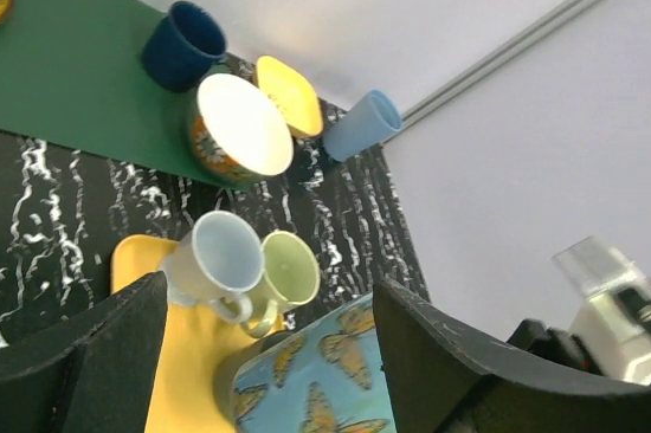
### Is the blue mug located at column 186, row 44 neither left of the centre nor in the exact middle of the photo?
no

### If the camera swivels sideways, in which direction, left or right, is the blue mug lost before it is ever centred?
right

